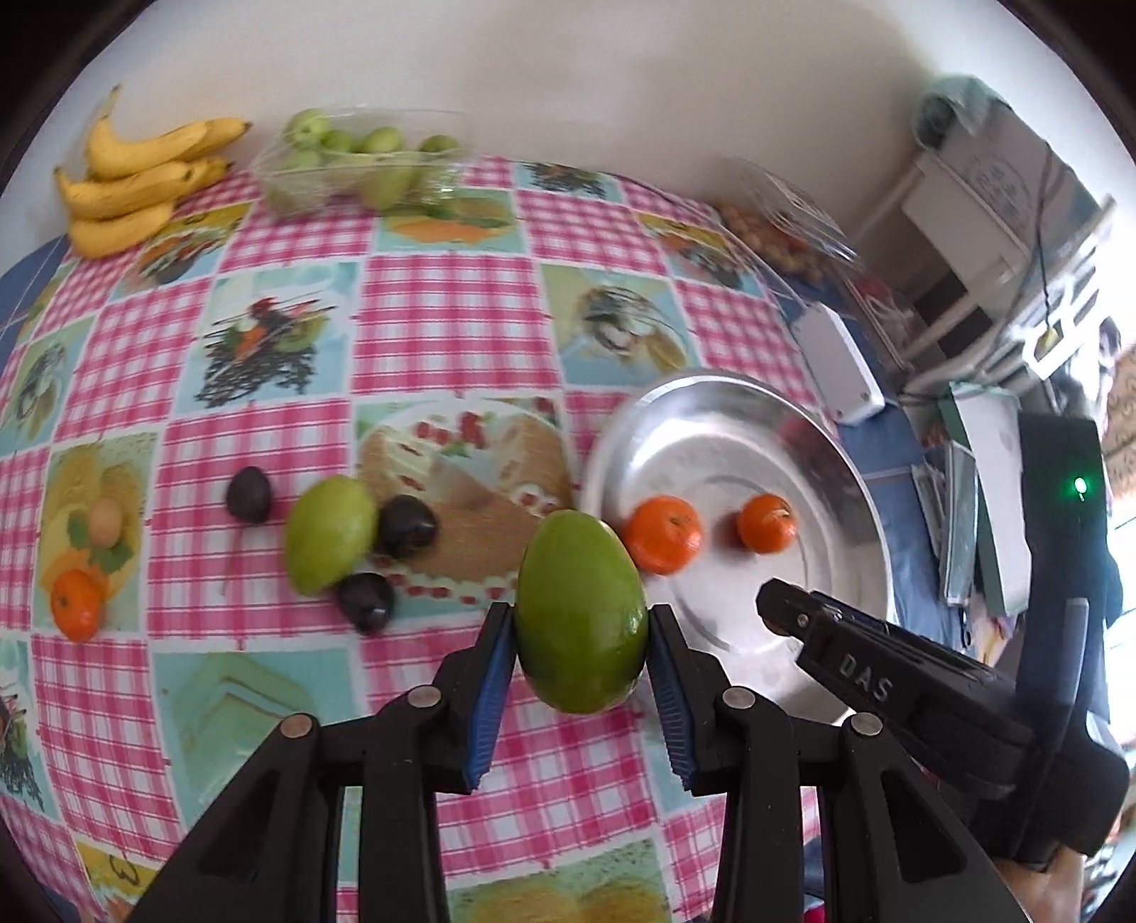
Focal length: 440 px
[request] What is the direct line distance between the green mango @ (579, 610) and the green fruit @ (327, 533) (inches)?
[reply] 4.4 inches
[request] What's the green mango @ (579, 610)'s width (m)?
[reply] 0.035 metres
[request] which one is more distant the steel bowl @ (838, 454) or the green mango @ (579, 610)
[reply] the steel bowl
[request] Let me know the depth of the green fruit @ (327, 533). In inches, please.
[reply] 6.0 inches
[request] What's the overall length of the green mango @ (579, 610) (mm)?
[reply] 55 millimetres
